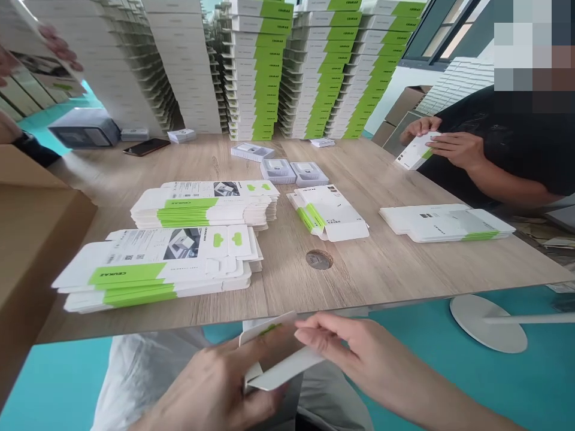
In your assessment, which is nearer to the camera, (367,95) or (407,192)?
(407,192)

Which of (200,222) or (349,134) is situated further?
(349,134)

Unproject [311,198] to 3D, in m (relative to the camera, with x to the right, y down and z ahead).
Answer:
(0.050, -0.051, 0.418)

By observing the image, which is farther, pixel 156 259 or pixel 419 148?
pixel 419 148

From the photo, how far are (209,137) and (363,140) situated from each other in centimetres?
68.7

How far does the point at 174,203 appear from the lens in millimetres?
294

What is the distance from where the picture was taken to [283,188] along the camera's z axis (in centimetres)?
53.5

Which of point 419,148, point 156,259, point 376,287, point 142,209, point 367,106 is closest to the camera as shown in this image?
point 156,259

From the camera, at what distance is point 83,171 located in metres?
0.47

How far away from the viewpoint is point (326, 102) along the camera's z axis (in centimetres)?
72.1

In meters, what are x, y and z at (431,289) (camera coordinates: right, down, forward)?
(0.251, 0.174, 0.370)

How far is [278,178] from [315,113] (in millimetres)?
465

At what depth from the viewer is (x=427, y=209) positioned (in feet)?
1.69

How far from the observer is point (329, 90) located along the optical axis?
2.242 ft

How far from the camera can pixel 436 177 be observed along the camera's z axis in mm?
1009

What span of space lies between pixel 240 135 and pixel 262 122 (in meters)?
0.11

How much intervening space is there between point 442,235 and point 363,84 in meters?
0.72

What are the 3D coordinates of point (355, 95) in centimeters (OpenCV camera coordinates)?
(24.5, -59.6, 72.1)

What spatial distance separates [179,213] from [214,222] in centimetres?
6.3

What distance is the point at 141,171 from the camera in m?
0.51

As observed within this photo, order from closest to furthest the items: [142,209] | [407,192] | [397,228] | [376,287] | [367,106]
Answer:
[142,209] → [376,287] → [397,228] → [407,192] → [367,106]

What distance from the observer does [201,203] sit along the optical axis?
30.9 centimetres

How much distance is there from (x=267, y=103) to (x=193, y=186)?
54.5 cm
